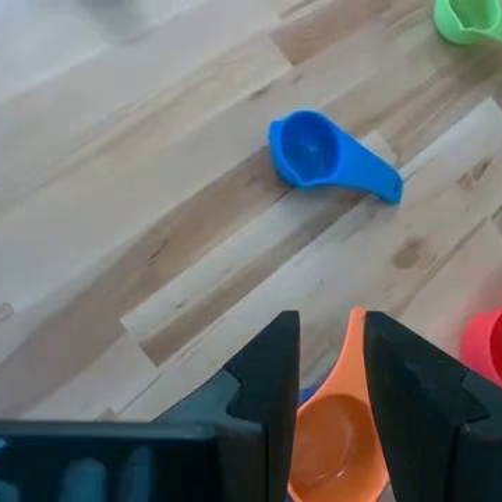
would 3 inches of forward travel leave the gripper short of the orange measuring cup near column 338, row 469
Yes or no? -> Yes
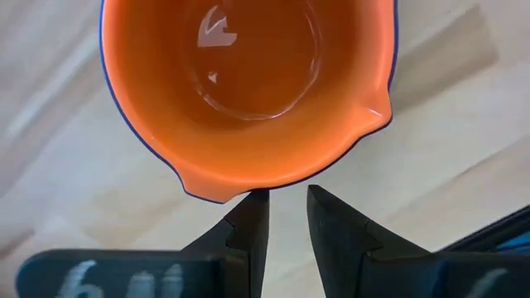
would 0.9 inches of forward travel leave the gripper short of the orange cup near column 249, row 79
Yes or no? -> Yes
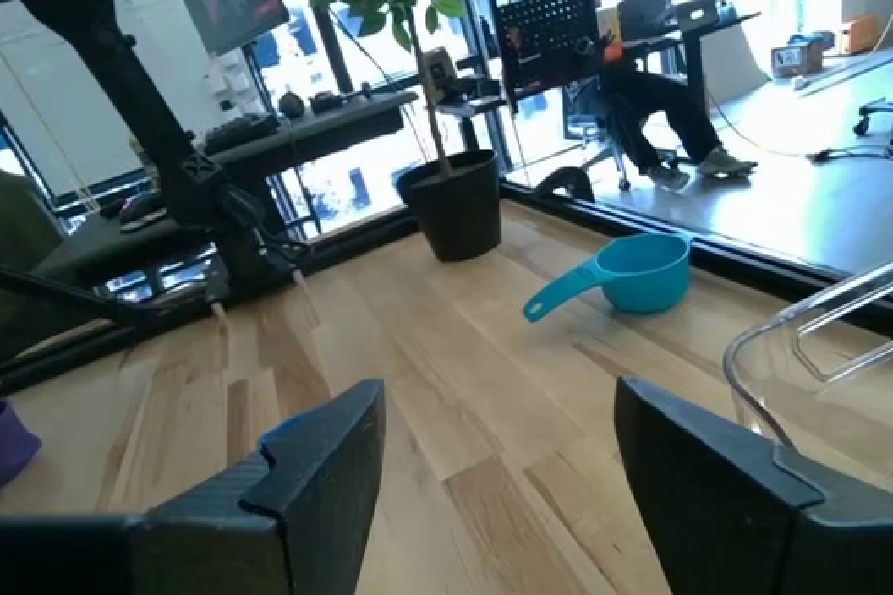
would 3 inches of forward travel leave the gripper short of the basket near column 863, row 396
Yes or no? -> Yes
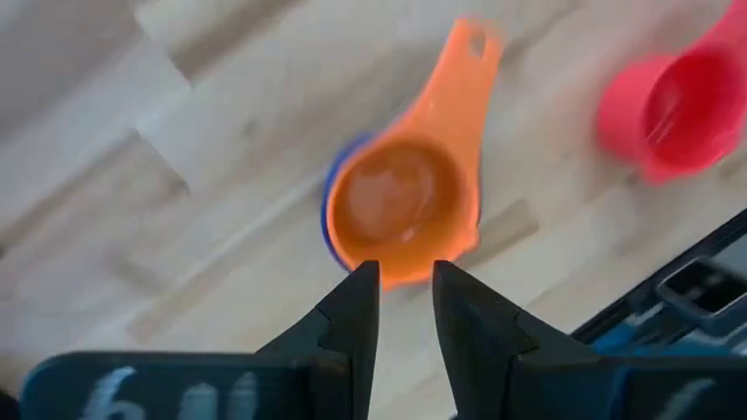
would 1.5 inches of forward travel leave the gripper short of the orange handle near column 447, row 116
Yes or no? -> Yes
